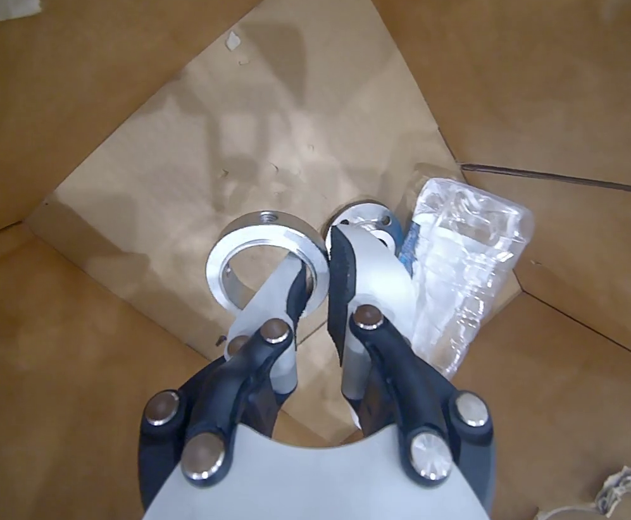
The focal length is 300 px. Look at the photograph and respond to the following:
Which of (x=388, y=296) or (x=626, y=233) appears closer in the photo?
(x=388, y=296)

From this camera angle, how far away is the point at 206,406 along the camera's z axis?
69mm

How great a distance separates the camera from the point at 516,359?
0.785 feet

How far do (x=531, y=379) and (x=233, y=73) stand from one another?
11.44 inches

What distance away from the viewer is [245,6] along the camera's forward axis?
136 millimetres

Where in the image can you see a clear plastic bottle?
(466,272)

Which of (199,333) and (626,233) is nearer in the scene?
(626,233)

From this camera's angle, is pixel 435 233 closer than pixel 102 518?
No

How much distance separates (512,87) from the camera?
0.397 feet

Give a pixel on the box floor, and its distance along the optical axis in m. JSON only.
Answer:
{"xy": [239, 108], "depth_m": 0.172}

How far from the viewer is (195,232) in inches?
7.57

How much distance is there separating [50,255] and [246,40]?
161 mm

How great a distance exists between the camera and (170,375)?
0.605 ft

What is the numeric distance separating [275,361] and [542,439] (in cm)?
21.5

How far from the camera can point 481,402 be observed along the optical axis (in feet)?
0.229

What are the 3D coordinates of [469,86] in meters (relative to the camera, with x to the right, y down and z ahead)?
(0.077, -0.086, 0.142)

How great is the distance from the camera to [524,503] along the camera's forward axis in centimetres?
18.0

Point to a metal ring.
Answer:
[251, 238]

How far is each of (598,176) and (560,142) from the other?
2.1cm

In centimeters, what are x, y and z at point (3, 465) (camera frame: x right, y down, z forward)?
(-9.5, 6.3, 9.1)
